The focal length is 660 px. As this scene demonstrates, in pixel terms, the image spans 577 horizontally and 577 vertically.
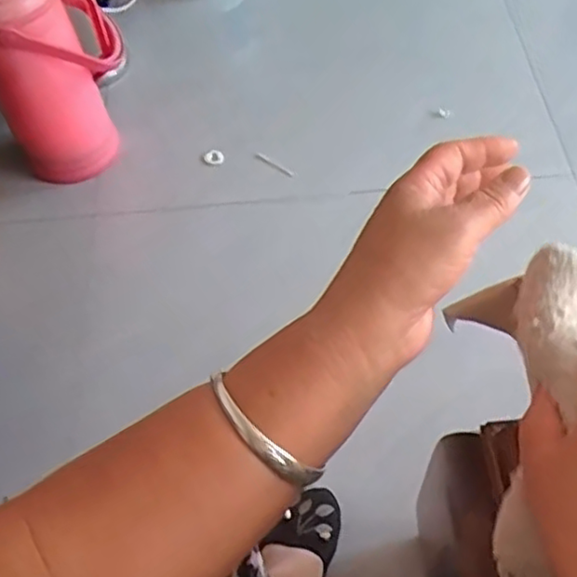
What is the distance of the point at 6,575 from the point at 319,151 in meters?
1.53

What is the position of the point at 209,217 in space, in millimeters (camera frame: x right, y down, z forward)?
(-127, -115, 1088)

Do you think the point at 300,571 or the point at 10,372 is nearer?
the point at 300,571

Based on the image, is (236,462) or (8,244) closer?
(236,462)

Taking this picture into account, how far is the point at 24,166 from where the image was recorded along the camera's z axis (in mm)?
1113

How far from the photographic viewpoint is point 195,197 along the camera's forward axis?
3.604 ft

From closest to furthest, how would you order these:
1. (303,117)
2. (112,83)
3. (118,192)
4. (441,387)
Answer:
(441,387), (118,192), (112,83), (303,117)

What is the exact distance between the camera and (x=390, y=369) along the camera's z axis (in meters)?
0.30

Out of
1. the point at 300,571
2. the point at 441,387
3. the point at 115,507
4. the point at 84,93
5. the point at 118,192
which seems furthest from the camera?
the point at 118,192

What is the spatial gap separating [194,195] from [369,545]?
0.62 metres

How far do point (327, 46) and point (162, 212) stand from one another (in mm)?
752

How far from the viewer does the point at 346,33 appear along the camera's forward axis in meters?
1.60

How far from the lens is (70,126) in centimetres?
100.4

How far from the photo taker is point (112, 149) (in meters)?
1.09

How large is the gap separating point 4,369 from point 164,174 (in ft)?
1.28

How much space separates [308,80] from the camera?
5.343 feet

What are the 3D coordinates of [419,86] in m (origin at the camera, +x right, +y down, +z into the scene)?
(0.319, -0.491, 1.621)

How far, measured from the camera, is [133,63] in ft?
4.25

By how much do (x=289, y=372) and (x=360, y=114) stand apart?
148.1 centimetres

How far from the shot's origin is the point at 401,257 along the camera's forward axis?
11.11 inches

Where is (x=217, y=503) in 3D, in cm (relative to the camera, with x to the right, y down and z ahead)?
(-3.0, 9.1, 27.9)

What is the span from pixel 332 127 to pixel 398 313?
1441 mm

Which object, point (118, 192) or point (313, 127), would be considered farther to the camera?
point (313, 127)
